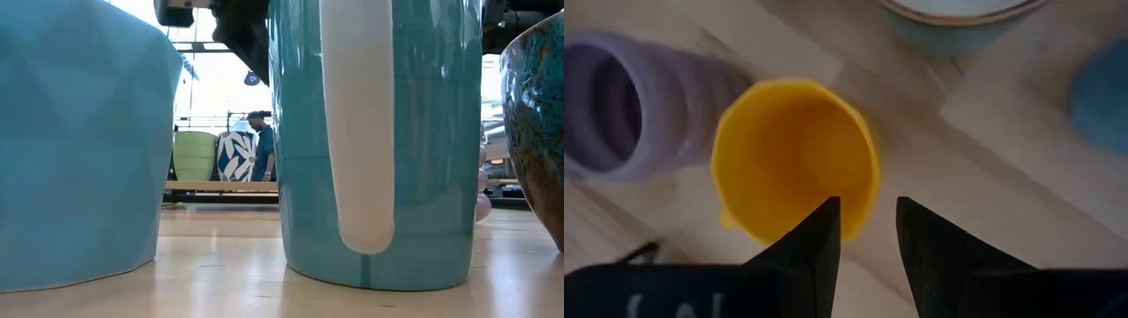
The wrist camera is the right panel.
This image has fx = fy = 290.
Between the lilac mug at [616, 105] and the orange mug at [793, 159], the end effector is closest to the orange mug.
